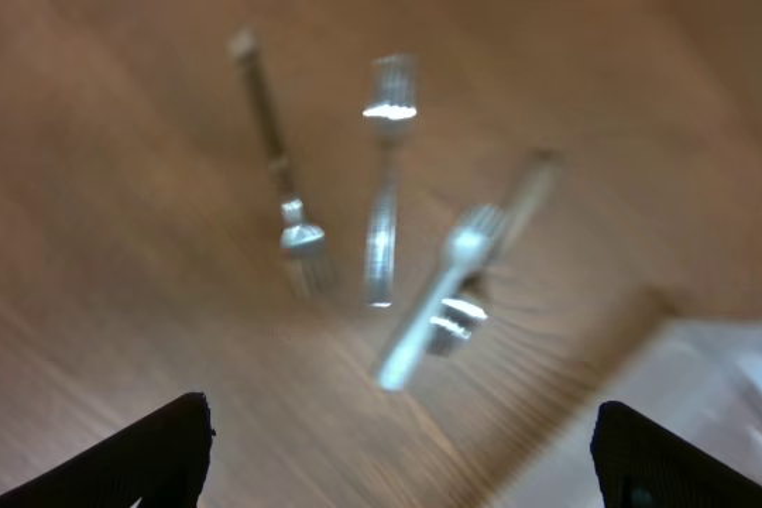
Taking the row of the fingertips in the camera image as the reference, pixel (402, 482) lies below it.
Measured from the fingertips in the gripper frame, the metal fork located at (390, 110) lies 1.2 centimeters left, 1.7 centimeters up and 29.3 centimeters forward.
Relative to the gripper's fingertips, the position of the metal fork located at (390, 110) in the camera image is higher.
